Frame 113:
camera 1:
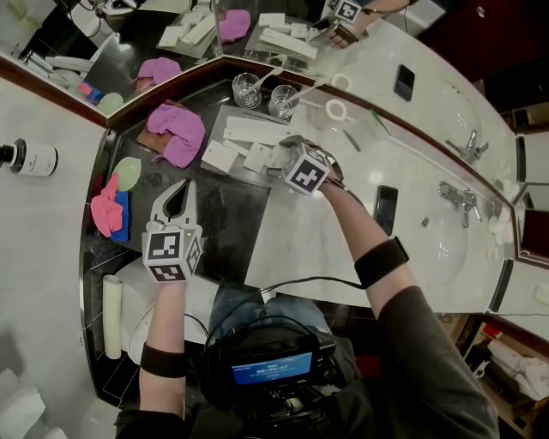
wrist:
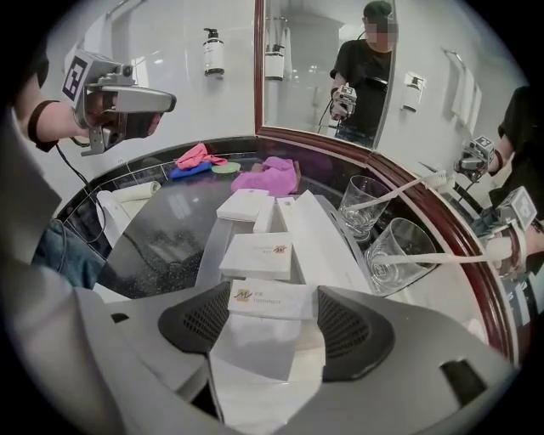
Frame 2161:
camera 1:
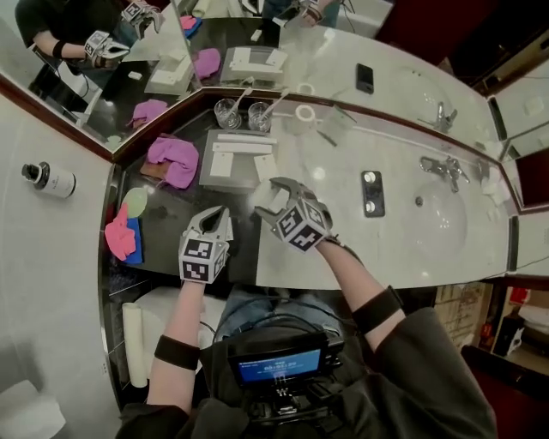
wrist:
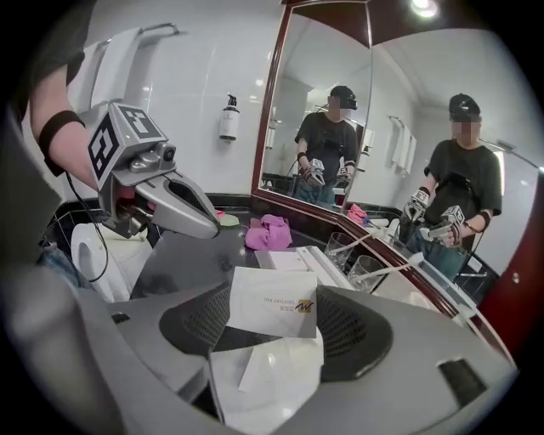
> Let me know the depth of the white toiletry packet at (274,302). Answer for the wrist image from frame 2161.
90 mm
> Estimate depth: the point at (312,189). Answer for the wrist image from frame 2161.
454 mm
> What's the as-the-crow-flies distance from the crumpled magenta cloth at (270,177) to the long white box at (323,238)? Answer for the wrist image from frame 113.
207 mm
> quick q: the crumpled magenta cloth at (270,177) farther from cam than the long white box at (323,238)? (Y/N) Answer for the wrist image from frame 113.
Y
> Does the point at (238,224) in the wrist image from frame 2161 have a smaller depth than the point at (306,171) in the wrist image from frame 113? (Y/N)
N
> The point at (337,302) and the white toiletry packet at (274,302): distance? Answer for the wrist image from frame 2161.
47 mm
